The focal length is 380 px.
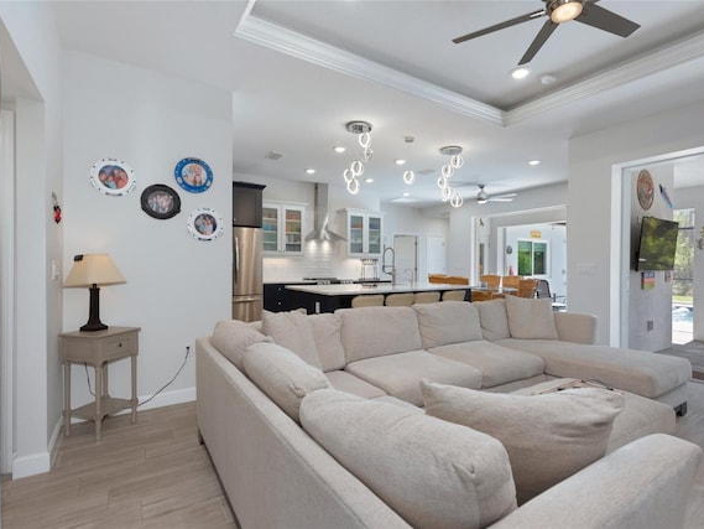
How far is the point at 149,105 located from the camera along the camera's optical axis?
3.18 meters

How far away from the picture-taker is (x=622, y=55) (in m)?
3.15

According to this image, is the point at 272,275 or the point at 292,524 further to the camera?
the point at 272,275

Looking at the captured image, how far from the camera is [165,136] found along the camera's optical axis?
324cm

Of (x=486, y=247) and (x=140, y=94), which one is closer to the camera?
(x=140, y=94)

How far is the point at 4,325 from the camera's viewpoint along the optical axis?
2186mm

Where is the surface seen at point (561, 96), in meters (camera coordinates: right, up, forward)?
(2.08, 1.67, 3.66)

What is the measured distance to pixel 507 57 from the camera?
3179 mm

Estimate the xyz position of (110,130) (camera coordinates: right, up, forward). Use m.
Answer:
(-1.90, 1.05, 3.03)

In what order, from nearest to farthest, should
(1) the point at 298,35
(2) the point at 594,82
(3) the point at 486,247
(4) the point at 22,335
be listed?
(4) the point at 22,335
(1) the point at 298,35
(2) the point at 594,82
(3) the point at 486,247

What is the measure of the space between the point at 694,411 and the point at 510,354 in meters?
1.61

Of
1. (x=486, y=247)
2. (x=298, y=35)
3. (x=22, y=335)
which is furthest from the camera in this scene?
(x=486, y=247)

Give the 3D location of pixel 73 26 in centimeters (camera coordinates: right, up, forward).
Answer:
(-188, 160, 260)

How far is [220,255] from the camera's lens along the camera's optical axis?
350 cm

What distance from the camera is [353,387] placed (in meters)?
2.28

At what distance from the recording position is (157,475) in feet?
7.14

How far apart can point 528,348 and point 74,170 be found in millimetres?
3881

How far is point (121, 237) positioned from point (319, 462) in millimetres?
2861

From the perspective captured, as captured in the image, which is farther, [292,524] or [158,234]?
[158,234]

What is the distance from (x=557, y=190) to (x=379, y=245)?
3755mm

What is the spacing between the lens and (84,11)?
245 centimetres

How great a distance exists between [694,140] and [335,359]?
3.96 meters

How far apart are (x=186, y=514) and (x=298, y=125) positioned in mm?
3811
